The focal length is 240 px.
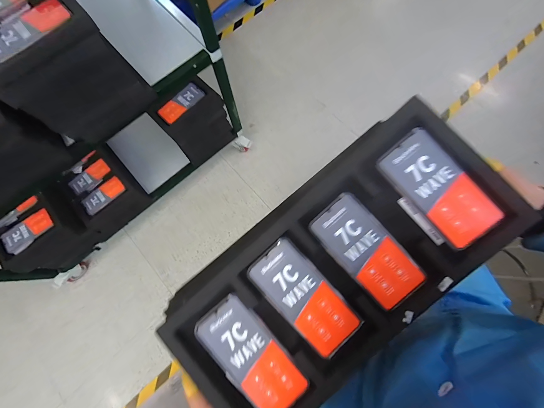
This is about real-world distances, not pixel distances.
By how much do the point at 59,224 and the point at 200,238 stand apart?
53.3 centimetres

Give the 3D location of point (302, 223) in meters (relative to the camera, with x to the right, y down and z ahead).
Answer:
(0.043, 0.028, 0.346)

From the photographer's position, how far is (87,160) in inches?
39.43

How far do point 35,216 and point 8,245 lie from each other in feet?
0.390

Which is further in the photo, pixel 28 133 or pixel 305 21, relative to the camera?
pixel 305 21

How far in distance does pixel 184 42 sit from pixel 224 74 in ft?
0.475

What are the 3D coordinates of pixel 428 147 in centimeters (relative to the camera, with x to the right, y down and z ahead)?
(21.3, -7.7, 32.8)

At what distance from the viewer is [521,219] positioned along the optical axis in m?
0.308

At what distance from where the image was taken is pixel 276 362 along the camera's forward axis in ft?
1.098

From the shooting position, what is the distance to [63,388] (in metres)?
1.049

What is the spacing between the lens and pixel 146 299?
110.5 cm

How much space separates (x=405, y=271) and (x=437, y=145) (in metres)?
0.178

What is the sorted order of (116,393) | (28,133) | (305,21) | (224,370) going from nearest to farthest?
(224,370) < (28,133) < (116,393) < (305,21)

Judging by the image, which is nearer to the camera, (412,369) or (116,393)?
(412,369)

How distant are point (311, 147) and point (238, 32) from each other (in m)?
0.745

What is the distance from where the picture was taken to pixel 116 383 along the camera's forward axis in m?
1.027

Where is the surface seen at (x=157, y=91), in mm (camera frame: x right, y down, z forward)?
(-313, -309, 659)

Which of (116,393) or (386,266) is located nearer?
(386,266)

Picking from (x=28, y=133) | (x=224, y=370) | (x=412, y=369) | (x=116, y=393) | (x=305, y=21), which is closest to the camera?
(x=412, y=369)

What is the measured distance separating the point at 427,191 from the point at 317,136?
1164mm

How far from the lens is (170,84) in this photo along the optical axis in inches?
26.74

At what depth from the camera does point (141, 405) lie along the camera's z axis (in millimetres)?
1040

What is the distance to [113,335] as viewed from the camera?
1.079 metres
